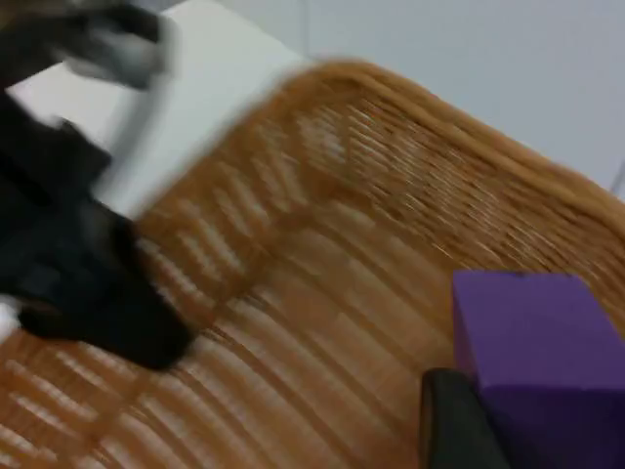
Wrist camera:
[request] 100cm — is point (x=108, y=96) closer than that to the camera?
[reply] yes
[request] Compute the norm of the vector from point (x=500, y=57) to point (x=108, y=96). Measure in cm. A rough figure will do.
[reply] 45cm
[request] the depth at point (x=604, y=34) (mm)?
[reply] 421mm
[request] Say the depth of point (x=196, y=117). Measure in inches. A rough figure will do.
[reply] 27in
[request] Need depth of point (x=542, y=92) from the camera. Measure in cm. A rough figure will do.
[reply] 49cm
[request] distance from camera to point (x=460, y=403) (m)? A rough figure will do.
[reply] 0.10m
